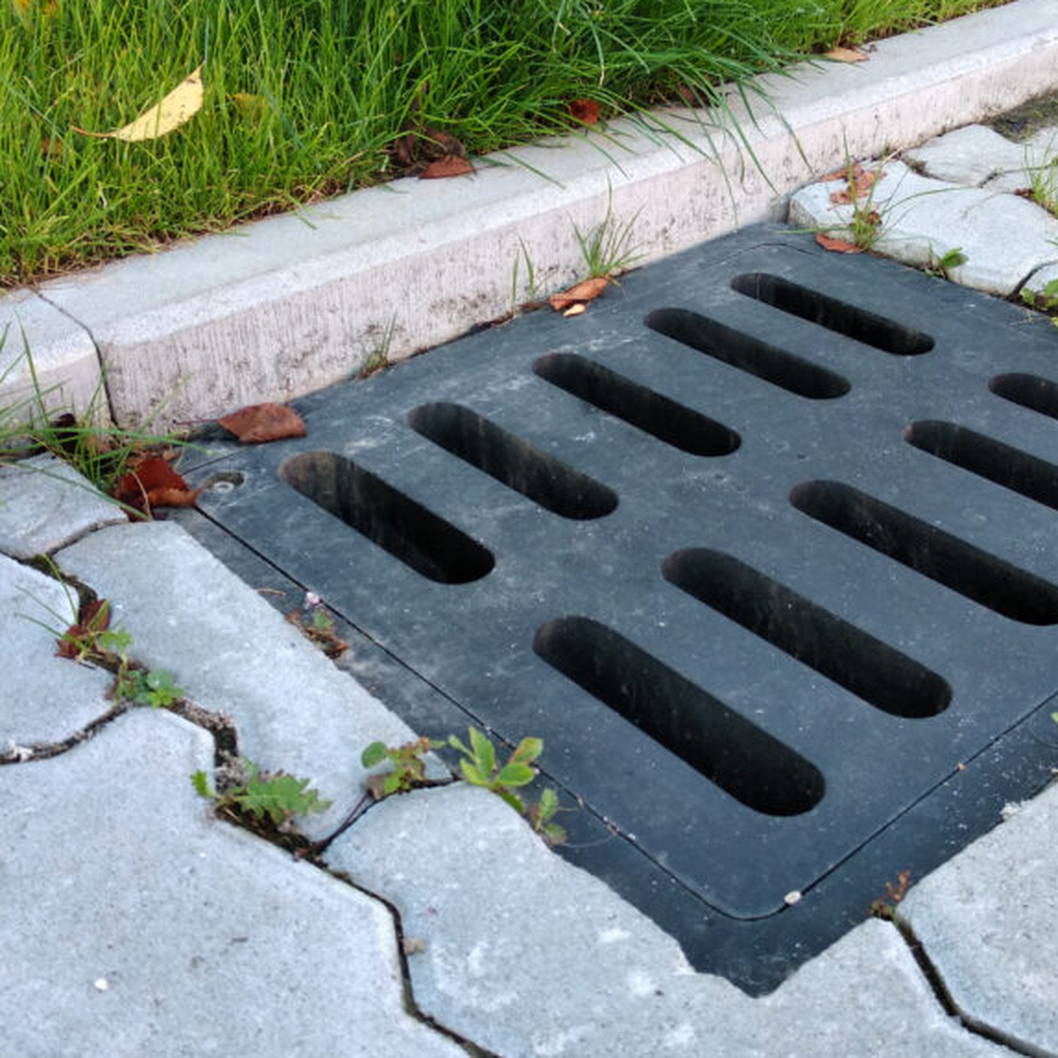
### Say how much deeper the point at 320,167 sits than the metal drain cover located at 785,560. No need to be exact.
16 cm

### Between the yellow leaf located at 159,113 and the drain slot located at 684,719, what's closest to the camera?
the drain slot

### What depth would a depth sensor at the camera report for the point at 564,820? No need to be exact.
72 cm

### What distance separates the point at 84,8 from the camera? No need to be exact.
104 cm

### Camera distance of the point at 543,780? No need to be exact.
74 cm

### How far off is the drain slot located at 684,719 from the metal drain cover located at 785,560? No need to be exact.
9 cm

